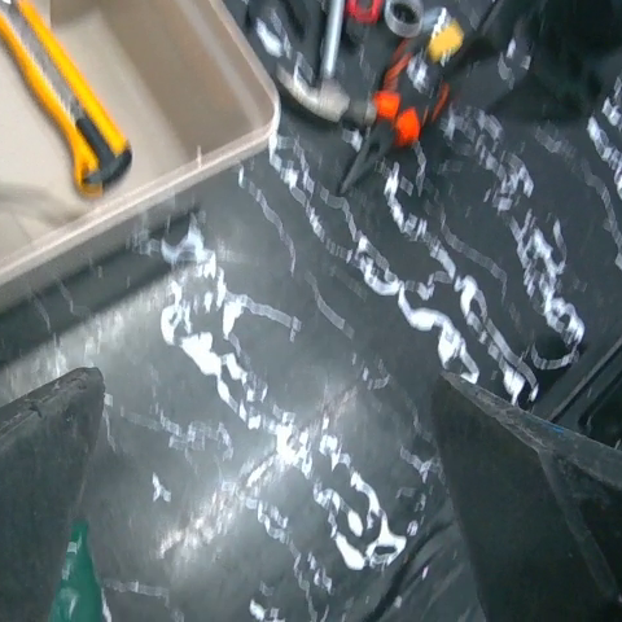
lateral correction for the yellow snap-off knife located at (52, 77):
Left
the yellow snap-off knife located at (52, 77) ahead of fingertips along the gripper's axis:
0.248 metres
